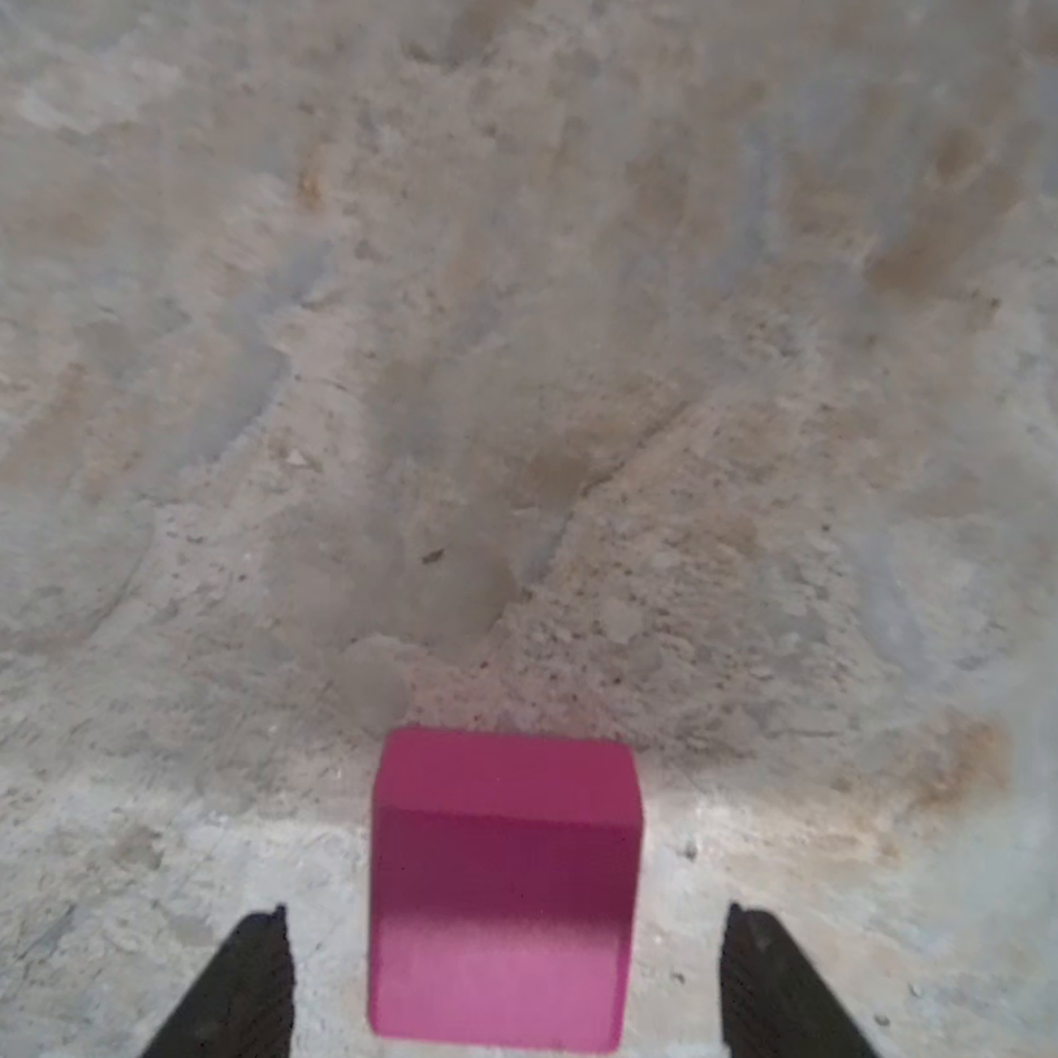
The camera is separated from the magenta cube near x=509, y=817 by 4 inches.
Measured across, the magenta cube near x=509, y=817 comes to 1 inch.
